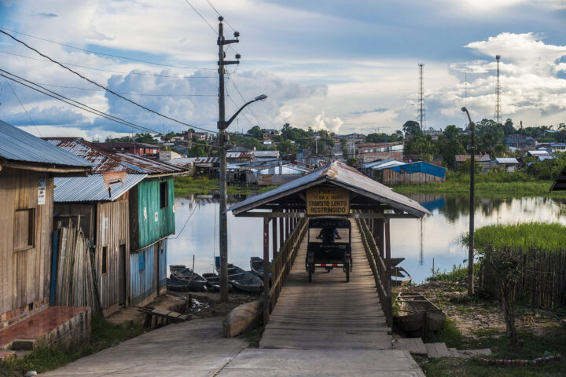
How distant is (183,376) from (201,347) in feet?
8.40

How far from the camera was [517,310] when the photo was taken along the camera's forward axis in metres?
12.6

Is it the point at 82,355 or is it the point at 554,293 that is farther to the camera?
the point at 554,293

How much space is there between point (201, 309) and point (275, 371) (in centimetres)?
931

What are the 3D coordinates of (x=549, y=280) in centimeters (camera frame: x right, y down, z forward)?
(676, 232, 1282)

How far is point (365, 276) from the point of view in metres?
13.7

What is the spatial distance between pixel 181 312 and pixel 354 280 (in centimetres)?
602

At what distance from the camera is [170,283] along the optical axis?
1992 cm

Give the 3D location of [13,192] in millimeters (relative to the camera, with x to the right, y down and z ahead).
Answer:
(-4759, 76, 8953)

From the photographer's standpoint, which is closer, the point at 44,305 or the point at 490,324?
the point at 44,305

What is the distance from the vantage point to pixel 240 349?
347 inches

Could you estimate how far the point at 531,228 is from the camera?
25438 millimetres

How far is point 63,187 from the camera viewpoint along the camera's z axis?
13.0 metres

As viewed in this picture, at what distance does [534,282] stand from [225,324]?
26.9ft

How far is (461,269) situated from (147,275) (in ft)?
42.9

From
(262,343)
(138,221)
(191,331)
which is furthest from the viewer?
(138,221)

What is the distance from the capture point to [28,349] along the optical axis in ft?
25.1

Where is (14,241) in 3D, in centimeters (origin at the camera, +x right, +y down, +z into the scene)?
(-479, 95, 903)

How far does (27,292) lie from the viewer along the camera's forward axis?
938 centimetres

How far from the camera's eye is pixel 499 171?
62.8 metres

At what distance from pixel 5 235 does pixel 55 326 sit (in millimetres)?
1770

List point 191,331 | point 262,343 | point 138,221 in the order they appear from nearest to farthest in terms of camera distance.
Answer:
point 262,343 < point 191,331 < point 138,221

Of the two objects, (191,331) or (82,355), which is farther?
(191,331)
